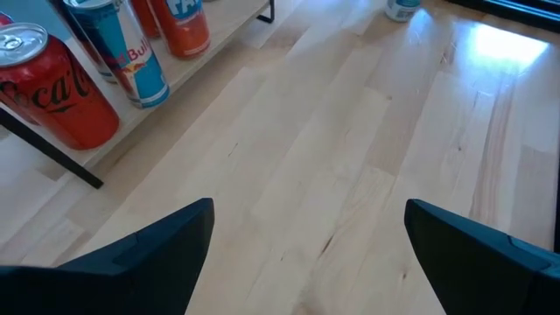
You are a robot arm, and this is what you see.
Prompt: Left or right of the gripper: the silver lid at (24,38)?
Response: left

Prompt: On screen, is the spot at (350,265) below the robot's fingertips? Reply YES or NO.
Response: YES

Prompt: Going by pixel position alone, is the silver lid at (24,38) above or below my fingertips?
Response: above

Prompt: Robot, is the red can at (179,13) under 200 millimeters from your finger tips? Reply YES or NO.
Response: NO

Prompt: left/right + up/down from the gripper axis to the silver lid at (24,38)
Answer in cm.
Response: left: 22.9; up: 7.2

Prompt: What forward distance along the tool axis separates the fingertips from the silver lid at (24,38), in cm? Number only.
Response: 16.1

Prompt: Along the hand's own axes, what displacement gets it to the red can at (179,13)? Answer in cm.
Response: left: 13.6; up: 10.7; forward: 28.4

